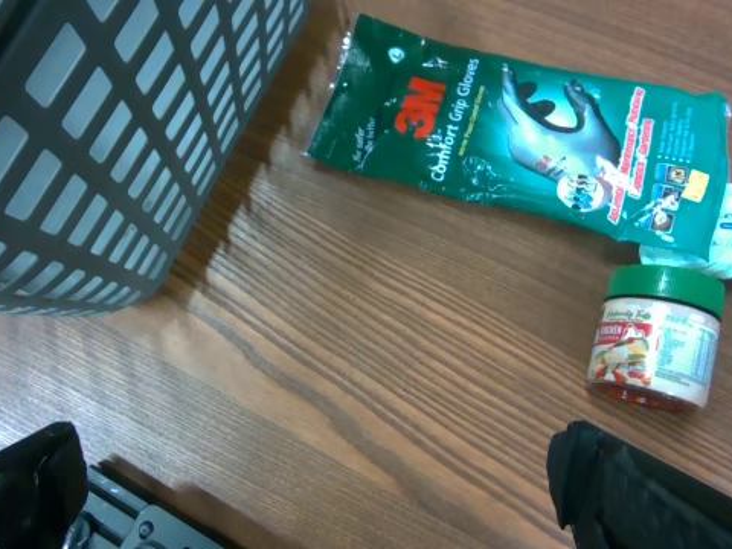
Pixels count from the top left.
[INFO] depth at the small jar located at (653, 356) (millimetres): 305
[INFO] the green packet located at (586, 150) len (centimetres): 29.5
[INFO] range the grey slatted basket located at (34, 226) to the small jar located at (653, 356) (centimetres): 34.3
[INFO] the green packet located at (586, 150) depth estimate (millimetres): 367
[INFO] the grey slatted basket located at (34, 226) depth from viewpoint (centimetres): 18.8
